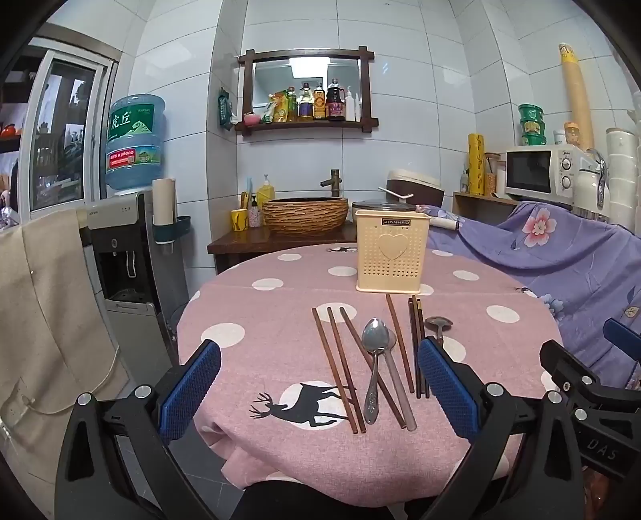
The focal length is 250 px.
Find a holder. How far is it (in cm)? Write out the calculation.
Location: (390, 252)
Endpoints: (358, 250), (424, 253)
Apparent span = √((424 - 358)² + (253 - 250)²) = 66 px
Physical span ≈ 12.7 cm
Depth = focal length · physical span / apparent span = 250 · 12.7 / 66 = 48.1 cm
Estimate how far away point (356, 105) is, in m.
1.11
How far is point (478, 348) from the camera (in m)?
0.28
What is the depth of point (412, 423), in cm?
19.2
